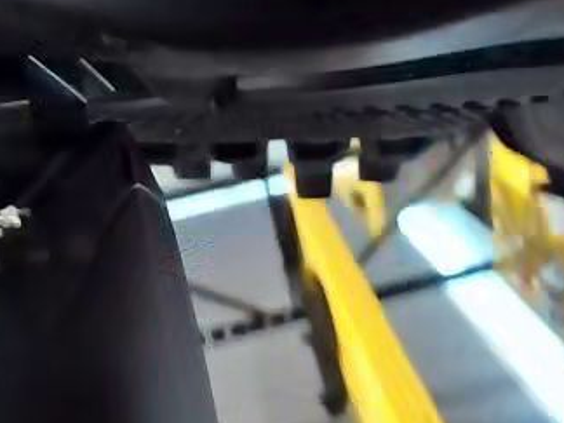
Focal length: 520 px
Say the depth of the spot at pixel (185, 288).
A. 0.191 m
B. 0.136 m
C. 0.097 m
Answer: C
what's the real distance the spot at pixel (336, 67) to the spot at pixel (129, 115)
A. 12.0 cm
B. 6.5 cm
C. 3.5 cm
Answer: C
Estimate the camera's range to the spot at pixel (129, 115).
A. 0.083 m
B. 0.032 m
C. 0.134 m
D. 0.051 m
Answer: A
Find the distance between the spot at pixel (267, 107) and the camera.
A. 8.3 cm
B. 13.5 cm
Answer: A
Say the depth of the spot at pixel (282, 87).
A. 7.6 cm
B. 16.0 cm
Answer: A
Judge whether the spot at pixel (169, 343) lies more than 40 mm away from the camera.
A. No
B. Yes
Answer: B
